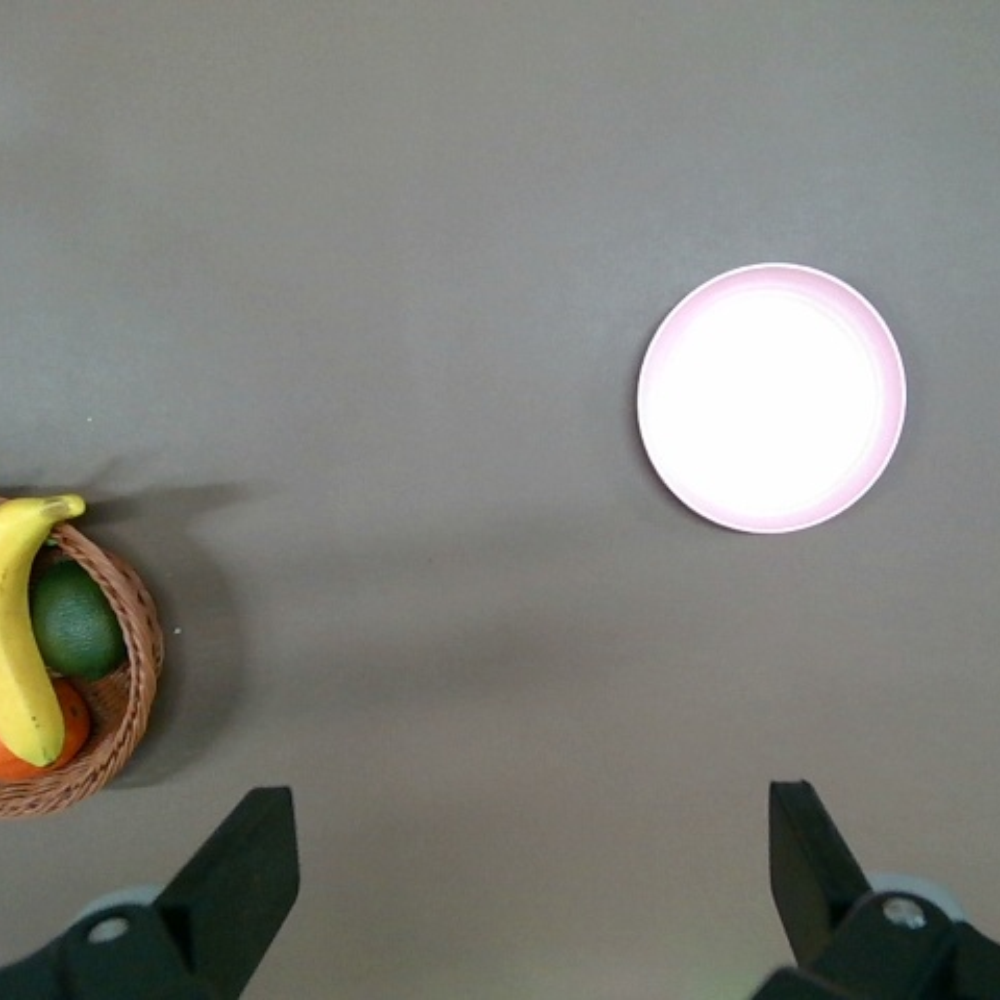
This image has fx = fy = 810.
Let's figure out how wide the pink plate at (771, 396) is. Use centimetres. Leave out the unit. 20
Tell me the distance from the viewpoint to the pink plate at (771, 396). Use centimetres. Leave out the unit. 60
